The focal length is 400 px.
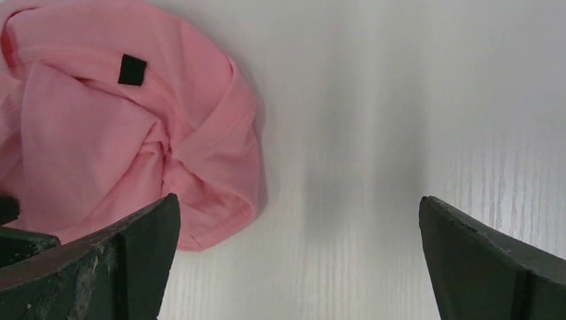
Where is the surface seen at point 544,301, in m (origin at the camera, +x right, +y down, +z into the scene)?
(0.048, 0.026, 0.070)

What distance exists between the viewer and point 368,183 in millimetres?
250

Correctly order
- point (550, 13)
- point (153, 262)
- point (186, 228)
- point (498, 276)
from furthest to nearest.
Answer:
point (186, 228), point (550, 13), point (153, 262), point (498, 276)

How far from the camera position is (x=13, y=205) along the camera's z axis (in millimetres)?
279

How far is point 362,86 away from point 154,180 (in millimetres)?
150

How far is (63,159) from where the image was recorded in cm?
26.3

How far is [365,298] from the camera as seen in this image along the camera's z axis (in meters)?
0.248

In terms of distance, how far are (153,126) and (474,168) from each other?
0.205 metres

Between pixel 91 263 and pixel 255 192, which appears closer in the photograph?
pixel 91 263

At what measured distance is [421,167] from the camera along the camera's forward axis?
241 mm

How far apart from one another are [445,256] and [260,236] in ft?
0.540

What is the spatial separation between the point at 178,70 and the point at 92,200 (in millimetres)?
102

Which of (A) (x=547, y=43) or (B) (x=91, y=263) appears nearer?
(B) (x=91, y=263)

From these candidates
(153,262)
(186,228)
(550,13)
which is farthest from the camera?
(186,228)

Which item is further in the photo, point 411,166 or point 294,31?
point 294,31

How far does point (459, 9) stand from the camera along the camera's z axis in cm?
23.7

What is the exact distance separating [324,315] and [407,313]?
0.052m

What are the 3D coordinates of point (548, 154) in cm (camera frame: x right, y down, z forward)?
(15.4, -0.3, 22.0)

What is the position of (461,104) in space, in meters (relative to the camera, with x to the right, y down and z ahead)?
(0.108, -0.033, 0.235)

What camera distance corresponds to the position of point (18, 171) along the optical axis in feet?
0.911

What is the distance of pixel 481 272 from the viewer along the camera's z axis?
0.095m

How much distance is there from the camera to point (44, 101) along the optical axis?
0.263 meters

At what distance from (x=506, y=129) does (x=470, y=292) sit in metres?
0.159
